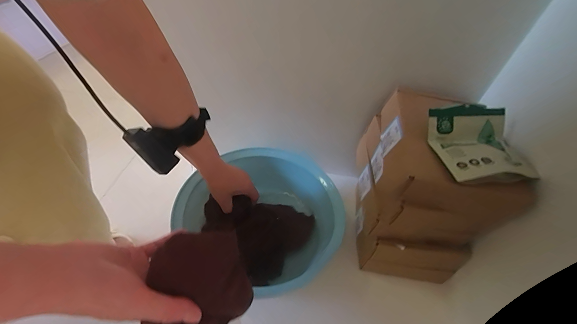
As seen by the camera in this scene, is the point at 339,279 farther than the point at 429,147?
Yes

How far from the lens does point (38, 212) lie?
0.349 meters

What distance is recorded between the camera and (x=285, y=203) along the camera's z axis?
57.7 centimetres

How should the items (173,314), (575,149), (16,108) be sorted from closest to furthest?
1. (173,314)
2. (16,108)
3. (575,149)

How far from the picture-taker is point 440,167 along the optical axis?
0.332 metres

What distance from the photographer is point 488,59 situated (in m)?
0.415

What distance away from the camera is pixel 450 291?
0.463 m

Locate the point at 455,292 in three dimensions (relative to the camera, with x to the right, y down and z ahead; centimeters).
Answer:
(30.5, 23.8, 47.4)

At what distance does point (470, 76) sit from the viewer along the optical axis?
49.1 cm

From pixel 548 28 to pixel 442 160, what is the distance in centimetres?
16.9

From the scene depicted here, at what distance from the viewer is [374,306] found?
0.491 meters

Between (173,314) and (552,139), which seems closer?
(173,314)

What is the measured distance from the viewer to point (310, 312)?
1.674ft

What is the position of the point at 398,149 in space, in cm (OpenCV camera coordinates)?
(15.3, -1.7, 36.1)

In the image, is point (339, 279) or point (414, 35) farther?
point (339, 279)

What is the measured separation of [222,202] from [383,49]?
39.7cm

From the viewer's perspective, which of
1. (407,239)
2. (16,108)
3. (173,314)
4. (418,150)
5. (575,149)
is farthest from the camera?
(575,149)

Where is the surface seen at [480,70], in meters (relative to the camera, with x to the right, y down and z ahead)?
(0.336, -0.160, 0.455)

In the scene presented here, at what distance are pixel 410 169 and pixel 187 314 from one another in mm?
293

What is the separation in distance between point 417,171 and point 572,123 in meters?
0.320

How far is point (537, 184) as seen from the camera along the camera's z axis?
33.3 centimetres

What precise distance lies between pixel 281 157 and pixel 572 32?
1.402 ft

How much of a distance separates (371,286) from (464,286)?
6.54 inches
